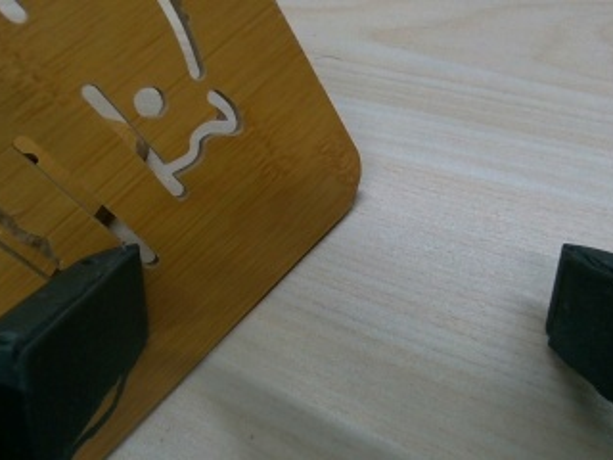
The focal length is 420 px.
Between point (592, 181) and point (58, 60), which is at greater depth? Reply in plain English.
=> Point (592, 181) is further.
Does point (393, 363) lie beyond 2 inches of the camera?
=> Yes
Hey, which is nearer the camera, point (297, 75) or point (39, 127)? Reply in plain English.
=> Point (39, 127) is closest.
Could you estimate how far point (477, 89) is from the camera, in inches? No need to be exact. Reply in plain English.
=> Roughly 5 inches.
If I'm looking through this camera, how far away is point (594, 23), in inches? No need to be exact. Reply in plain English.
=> Its depth is about 5 inches.
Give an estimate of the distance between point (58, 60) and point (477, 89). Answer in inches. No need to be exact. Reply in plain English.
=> The distance is about 5 inches.
